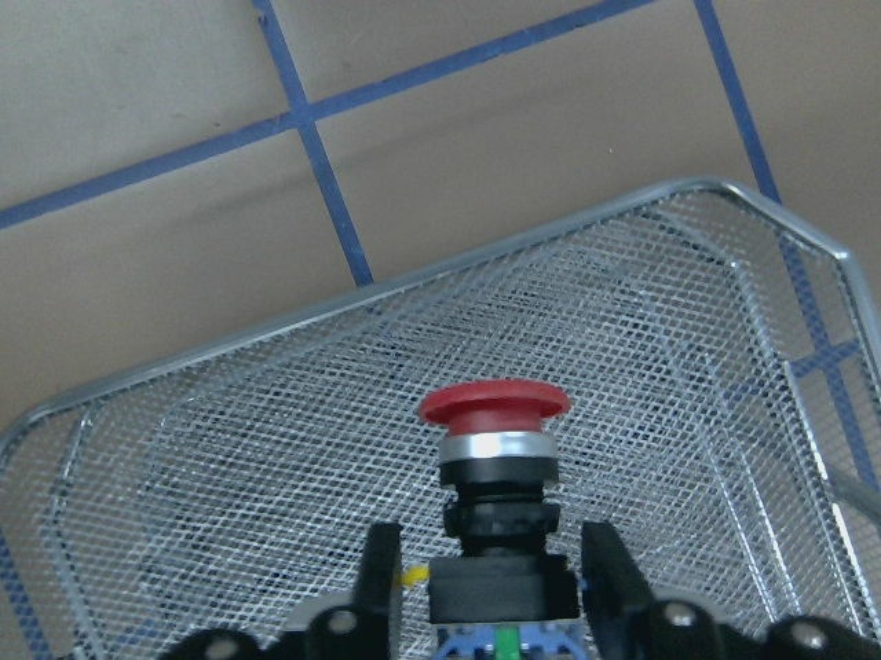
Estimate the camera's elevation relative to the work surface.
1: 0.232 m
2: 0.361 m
2: 0.361 m
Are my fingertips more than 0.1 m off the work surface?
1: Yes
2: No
1: Yes
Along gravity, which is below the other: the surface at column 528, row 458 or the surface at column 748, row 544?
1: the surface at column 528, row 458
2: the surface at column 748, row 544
2: the surface at column 748, row 544
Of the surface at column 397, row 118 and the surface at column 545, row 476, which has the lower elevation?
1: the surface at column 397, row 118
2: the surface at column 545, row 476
1: the surface at column 397, row 118
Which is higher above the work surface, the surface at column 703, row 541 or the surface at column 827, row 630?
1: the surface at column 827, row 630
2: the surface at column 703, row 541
1: the surface at column 827, row 630
